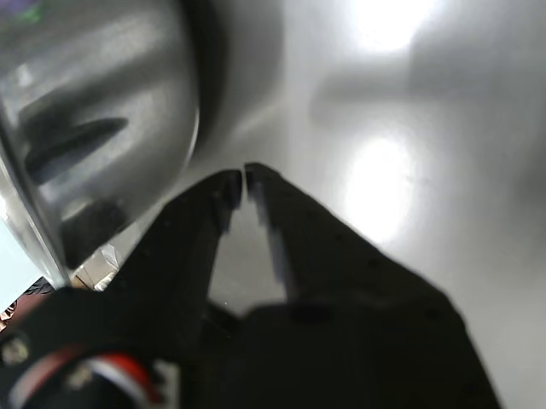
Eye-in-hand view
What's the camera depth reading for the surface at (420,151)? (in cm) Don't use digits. Thirteen centimetres
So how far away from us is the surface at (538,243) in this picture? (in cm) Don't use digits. Eleven centimetres
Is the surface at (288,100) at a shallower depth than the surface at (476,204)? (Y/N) N
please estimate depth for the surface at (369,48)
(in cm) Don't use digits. Eleven centimetres
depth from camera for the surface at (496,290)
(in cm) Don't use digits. Fourteen centimetres
